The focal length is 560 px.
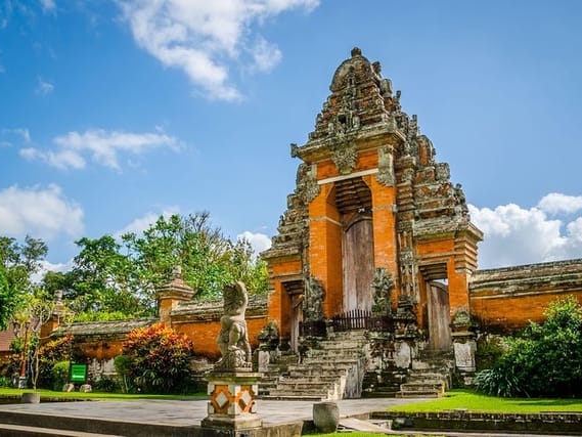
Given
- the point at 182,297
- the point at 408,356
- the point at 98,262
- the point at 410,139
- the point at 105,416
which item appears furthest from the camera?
the point at 98,262

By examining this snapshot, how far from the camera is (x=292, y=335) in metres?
18.1

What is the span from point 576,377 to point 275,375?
7986 millimetres

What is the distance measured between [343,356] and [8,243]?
40.8 m

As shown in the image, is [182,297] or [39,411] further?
[182,297]

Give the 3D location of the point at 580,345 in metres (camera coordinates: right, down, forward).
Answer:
(5.95, 2.61, 11.48)

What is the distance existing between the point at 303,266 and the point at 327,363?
13.1 feet

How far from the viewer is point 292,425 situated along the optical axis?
8.00 meters

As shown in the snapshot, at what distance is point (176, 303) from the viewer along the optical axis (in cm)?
2108

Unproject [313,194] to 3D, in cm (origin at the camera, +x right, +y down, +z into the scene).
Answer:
(71, -74, 1780)

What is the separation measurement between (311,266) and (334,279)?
852mm

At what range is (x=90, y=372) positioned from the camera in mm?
22137

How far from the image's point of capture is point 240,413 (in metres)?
7.84

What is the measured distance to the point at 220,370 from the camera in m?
8.16

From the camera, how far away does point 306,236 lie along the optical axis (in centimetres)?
1795

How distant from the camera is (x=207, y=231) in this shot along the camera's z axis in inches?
1366

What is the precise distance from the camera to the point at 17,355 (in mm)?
23964

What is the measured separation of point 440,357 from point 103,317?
18.1 meters

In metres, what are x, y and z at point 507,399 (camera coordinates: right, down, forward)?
(4.28, 3.57, 11.05)

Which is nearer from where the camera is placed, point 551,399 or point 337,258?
point 551,399

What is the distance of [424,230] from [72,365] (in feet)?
43.6

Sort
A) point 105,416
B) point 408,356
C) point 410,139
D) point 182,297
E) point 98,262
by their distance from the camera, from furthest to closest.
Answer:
1. point 98,262
2. point 182,297
3. point 410,139
4. point 408,356
5. point 105,416

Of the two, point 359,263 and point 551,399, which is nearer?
point 551,399
